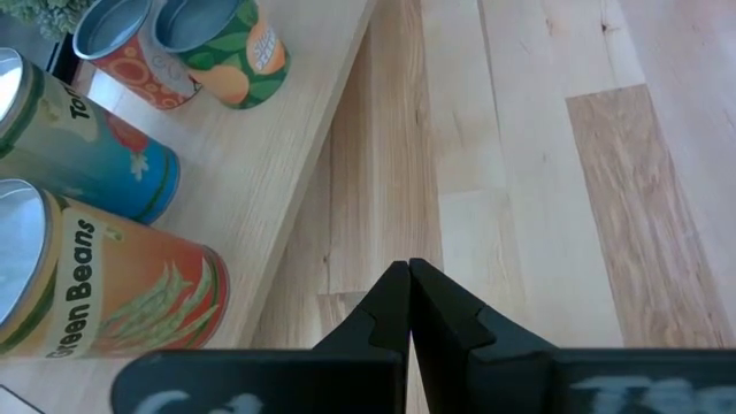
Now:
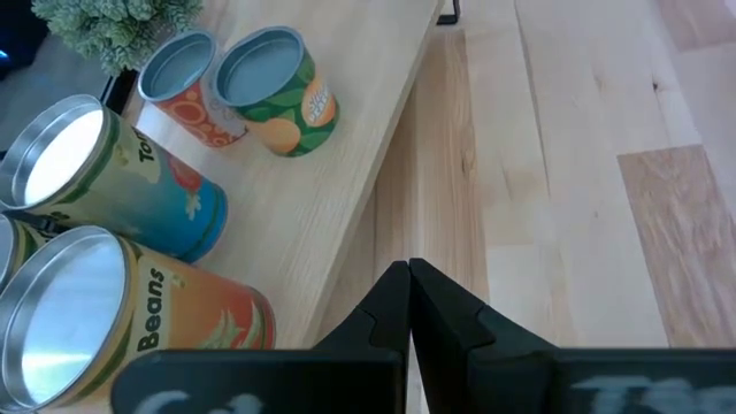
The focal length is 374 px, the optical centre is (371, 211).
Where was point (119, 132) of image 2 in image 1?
[43, 87]
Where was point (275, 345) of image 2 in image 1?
[229, 299]
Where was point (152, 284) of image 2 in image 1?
[79, 235]
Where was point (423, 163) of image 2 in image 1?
[378, 117]
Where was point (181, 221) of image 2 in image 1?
[127, 182]
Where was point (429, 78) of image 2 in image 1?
[383, 31]
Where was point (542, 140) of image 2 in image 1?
[494, 88]
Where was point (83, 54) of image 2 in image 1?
[19, 18]
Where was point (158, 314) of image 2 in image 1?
[88, 264]
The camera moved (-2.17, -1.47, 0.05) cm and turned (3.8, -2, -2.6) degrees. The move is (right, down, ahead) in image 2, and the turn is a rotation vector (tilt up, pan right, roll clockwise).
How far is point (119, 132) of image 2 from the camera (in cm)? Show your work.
Same point in image 1: (43, 87)
Lens distortion: small
With the camera's turn undone = (43, 87) rotated by (-3.8, 2, 2.6) degrees = (77, 103)
Parallax in x = 77 - 119 = -42 px
Pixels from centre = 77 - 371 = -294 px
Depth = (focal length * move right - pixels from centre * move ahead) / parallax = (374 * (-2.17) - (-294) * 0.05) / (-42) = (-811.58 - (-14.7)) / (-42) = -796.88 / (-42) = 19.0 cm
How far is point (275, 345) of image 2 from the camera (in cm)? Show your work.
Same point in image 1: (229, 299)
Lens distortion: small
With the camera's turn undone = (229, 299) rotated by (-3.8, 2, 2.6) degrees = (237, 318)
Parallax in x = 237 - 275 = -38 px
Pixels from centre = 237 - 371 = -134 px
Depth = (focal length * move right - pixels from centre * move ahead) / parallax = (374 * (-2.17) - (-134) * 0.05) / (-38) = (-811.58 - (-6.7)) / (-38) = -804.88 / (-38) = 21.2 cm
